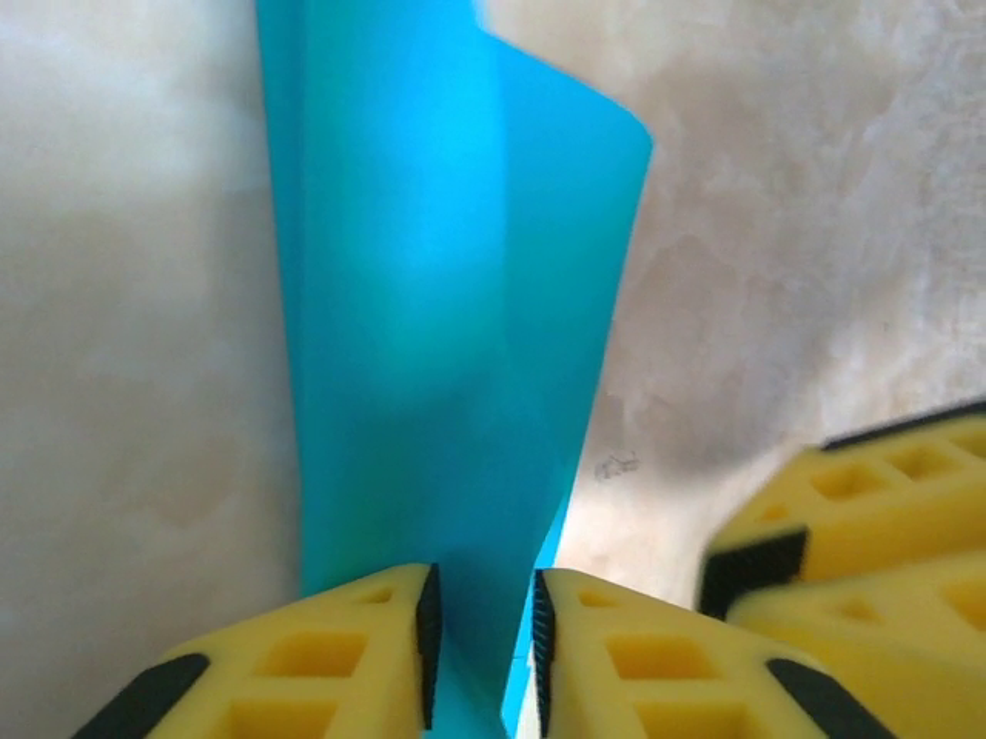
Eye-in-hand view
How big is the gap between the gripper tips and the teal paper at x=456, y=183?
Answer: 0.063 m in a straight line.
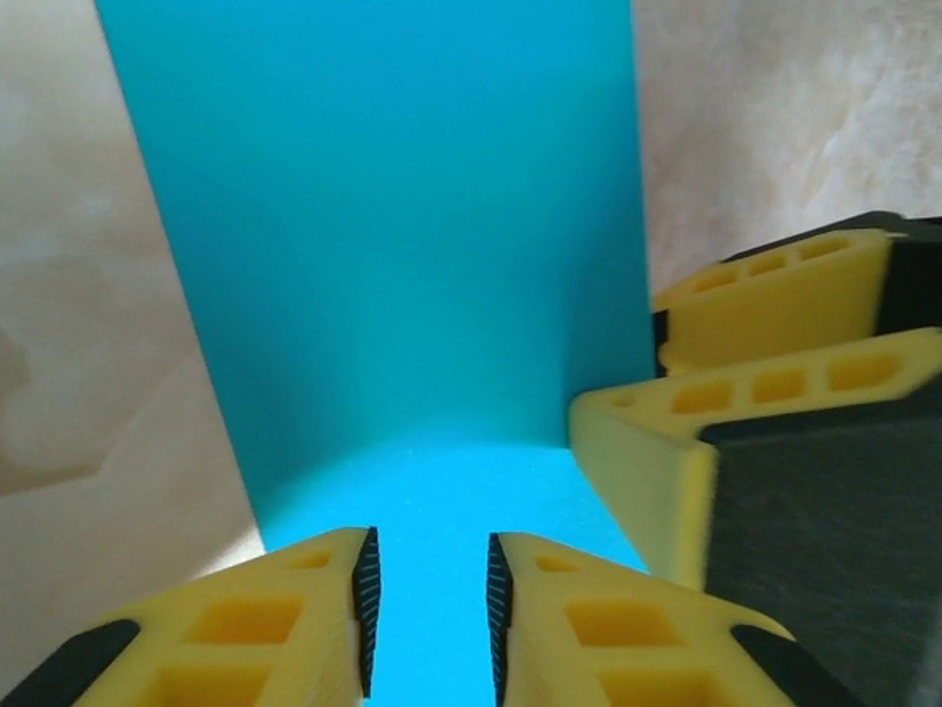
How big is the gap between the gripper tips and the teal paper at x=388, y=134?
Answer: 0.070 m in a straight line.
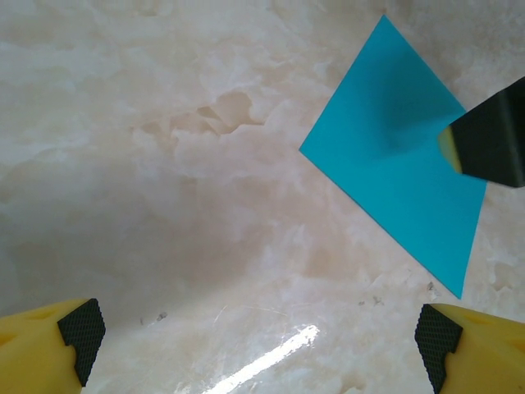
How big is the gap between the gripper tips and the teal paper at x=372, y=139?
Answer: 0.217 m in a straight line.
